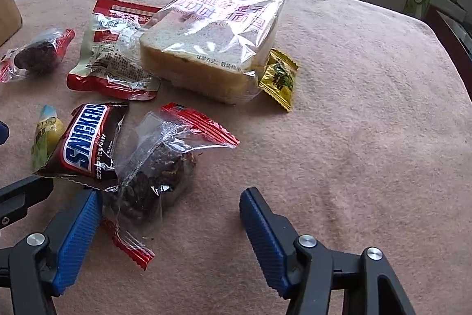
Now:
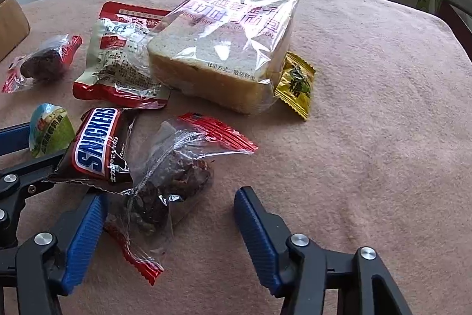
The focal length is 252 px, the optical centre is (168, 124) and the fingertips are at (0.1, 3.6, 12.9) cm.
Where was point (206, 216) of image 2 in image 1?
[194, 198]
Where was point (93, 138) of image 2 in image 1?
[82, 135]
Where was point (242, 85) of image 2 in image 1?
[229, 77]
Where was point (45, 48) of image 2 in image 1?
[39, 40]
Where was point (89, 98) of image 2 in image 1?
[82, 89]
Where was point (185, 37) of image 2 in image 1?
[176, 31]
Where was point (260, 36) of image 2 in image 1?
[247, 32]
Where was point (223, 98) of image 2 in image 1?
[210, 89]
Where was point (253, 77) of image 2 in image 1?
[239, 68]
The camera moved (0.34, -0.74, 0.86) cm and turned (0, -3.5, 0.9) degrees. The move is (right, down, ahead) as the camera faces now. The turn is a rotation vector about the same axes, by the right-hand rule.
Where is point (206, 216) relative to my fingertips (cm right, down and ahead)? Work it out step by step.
Same point in image 1: (194, 198)
Lens distortion: too large to triangulate
Estimated depth ≈ 11.9 cm
Right of the camera ≈ 1.9 cm
Down from the camera ≈ 4.6 cm
Offset = (right, down, depth) − fingertips = (1.9, 4.6, 11.9) − (0.1, 3.6, 12.9) = (1.8, 1.0, -1.0) cm
Between the fingers? yes
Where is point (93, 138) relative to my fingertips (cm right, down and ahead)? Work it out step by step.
Same point in image 1: (82, 135)
Lens distortion: small
Corrected for the turn = (82, 135) rotated by (0, 3.5, -0.9) degrees = (99, 136)
Parallax in x = 99 − 93 = 6 px, too small to triangulate
Estimated depth ≈ 12.0 cm
Right of the camera = (x − centre x) × depth ÷ focal length = (93 − 168) × 12.0 ÷ 252 = -3.6 cm
Down from the camera = (y − centre y) × depth ÷ focal length = (138 − 124) × 12.0 ÷ 252 = 0.7 cm
Offset = (right, down, depth) − fingertips = (-3.6, 0.7, 12.0) − (0.1, 3.6, 12.9) = (-3.7, -2.9, -0.9) cm
Between the fingers? no
